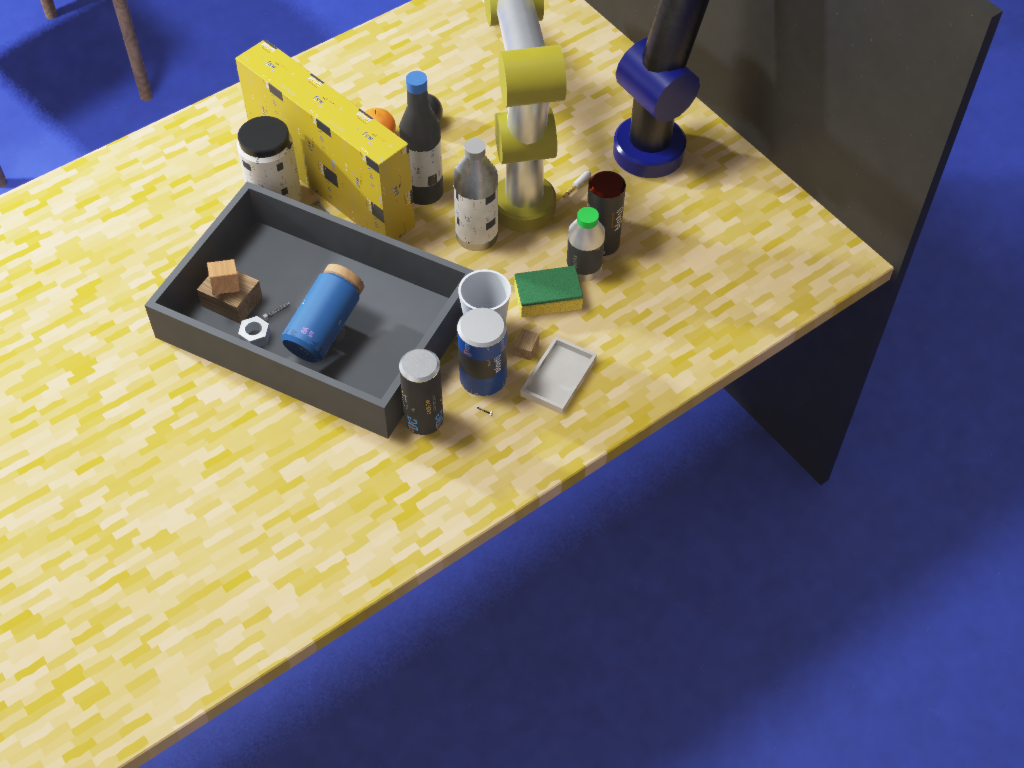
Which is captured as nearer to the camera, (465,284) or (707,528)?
(465,284)

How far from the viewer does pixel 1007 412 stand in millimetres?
2664

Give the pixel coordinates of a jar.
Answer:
(323, 313)

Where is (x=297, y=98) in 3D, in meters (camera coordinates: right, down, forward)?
(-0.309, -0.412, 2.013)

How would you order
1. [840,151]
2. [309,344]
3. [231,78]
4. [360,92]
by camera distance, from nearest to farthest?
[309,344], [840,151], [360,92], [231,78]

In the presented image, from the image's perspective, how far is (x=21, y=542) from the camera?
1797 mm

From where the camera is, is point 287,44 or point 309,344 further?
point 287,44

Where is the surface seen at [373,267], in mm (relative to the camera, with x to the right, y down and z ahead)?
(-204, -172, 2057)

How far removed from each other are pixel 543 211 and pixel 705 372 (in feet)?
1.155

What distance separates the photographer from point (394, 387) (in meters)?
1.848

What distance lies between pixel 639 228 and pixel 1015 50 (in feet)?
5.224

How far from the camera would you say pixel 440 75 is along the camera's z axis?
2297mm

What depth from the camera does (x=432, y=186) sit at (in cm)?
210.6

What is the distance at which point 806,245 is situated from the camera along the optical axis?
82.35 inches

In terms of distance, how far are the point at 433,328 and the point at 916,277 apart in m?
1.338

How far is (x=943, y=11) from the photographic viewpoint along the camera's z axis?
5.679 feet

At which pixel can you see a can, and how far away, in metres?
(421, 391), 1.804 metres

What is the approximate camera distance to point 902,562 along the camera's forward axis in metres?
2.479

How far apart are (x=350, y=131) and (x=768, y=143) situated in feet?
2.159
